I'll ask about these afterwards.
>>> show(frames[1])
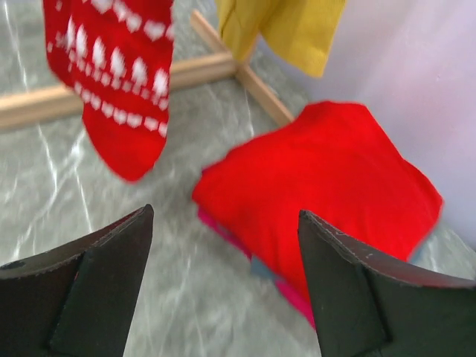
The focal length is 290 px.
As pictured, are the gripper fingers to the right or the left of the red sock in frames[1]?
Right.
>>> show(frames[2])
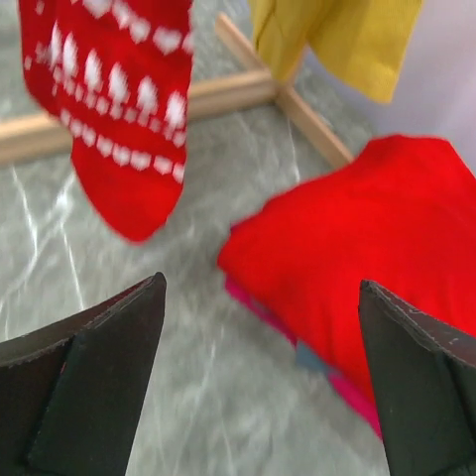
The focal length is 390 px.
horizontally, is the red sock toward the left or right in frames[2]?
Left.
